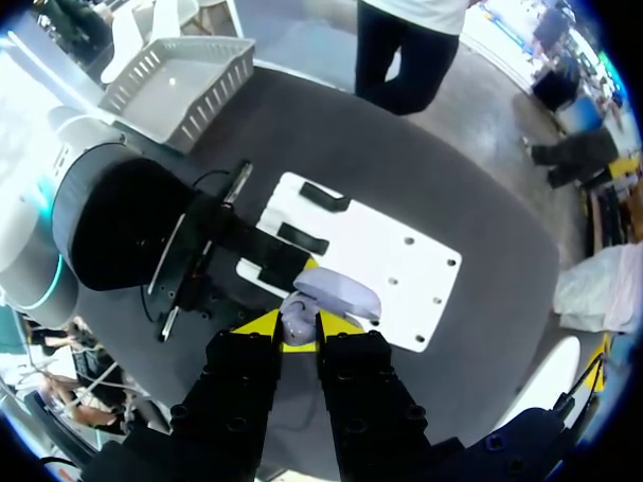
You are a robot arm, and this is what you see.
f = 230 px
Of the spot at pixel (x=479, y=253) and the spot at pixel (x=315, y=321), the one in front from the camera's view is the spot at pixel (x=315, y=321).
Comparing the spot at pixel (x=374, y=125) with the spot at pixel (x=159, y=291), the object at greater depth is the spot at pixel (x=374, y=125).
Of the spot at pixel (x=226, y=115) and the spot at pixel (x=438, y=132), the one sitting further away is the spot at pixel (x=438, y=132).
